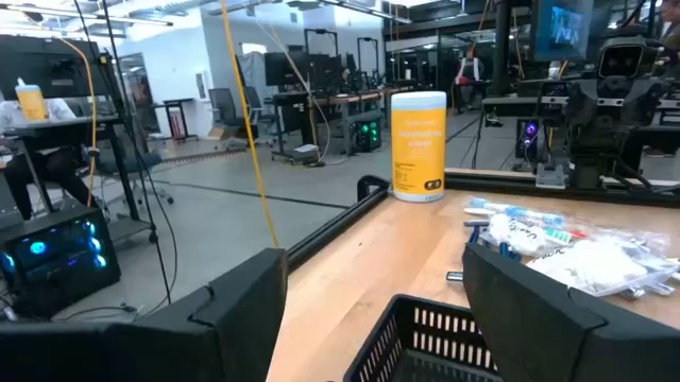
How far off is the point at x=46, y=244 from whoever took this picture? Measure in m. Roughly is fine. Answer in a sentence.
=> Measured from the camera, the point at x=46, y=244 is 1.89 meters away.
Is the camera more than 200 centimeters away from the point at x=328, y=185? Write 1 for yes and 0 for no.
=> 1
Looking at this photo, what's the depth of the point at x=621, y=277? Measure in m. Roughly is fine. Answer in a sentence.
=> From the lens, the point at x=621, y=277 is about 0.35 meters away.
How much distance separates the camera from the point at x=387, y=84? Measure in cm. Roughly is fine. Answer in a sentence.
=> Relative to the camera, the point at x=387, y=84 sits at a depth of 571 centimeters.
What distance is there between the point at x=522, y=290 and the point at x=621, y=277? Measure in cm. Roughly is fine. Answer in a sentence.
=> Measured in 3D, the distance from the point at x=522, y=290 to the point at x=621, y=277 is 37 centimeters.
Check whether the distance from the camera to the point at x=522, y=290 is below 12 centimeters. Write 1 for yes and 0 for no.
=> 1
